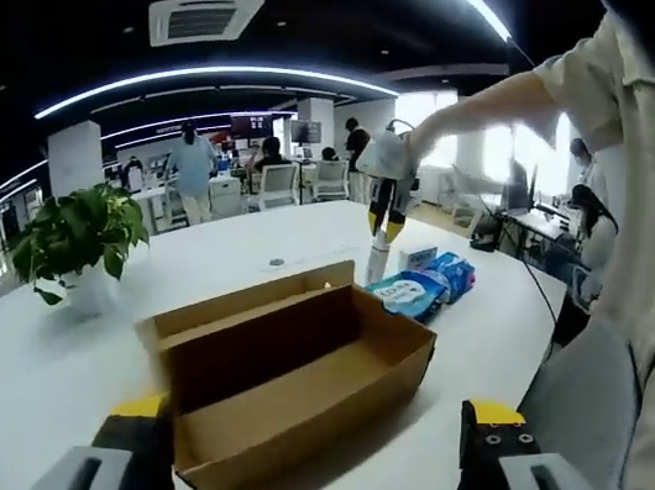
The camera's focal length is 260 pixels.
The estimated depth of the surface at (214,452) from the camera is 19.3 cm.
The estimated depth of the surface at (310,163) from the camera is 364.2 cm.
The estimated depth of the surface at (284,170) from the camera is 257.6 cm.
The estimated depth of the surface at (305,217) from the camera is 108.5 cm.
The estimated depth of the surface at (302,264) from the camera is 64.9 cm.
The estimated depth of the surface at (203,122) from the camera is 520.5 cm.
